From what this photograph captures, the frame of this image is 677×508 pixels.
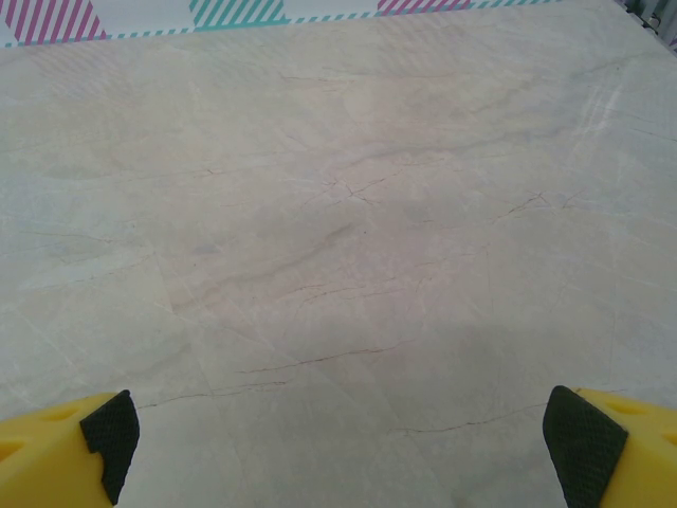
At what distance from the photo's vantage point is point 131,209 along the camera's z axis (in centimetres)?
23.3

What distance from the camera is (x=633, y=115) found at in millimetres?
257

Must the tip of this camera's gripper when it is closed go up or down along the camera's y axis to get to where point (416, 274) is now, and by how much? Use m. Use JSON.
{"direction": "up", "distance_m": 0.026}

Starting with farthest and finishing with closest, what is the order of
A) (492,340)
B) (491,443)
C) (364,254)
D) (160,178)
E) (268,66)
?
1. (268,66)
2. (160,178)
3. (364,254)
4. (492,340)
5. (491,443)

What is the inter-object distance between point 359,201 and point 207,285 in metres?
0.09

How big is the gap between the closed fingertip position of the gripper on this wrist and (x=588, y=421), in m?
0.05

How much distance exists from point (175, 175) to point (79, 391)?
0.430 ft

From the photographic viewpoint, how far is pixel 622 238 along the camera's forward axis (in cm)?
19.9

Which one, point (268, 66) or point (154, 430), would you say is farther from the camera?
point (268, 66)

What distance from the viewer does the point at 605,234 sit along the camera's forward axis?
0.20m

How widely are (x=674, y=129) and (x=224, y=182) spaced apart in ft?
0.88

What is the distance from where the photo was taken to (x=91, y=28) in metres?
0.39

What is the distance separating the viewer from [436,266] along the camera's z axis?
0.643ft

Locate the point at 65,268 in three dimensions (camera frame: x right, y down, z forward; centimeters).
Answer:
(-13.6, 0.7, 20.9)

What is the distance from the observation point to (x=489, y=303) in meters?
0.18

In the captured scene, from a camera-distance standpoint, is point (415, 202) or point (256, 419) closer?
point (256, 419)

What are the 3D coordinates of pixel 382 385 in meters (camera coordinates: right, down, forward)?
(0.019, 0.051, 0.162)

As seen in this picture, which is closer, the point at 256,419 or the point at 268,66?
the point at 256,419

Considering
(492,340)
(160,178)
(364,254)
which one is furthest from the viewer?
(160,178)

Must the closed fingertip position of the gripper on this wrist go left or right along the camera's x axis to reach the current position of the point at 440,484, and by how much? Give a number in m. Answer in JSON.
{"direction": "right", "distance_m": 0.035}

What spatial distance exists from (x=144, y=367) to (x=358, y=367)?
8.9 centimetres

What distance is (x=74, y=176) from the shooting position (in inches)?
10.02

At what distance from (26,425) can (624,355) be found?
0.634ft

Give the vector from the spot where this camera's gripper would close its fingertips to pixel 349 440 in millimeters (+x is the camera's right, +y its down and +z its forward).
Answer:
(4, 32, 58)

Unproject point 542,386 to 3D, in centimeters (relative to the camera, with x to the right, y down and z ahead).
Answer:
(8.0, 5.0, 15.8)

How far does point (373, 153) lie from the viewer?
0.817 feet

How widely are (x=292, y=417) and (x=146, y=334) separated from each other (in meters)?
0.08
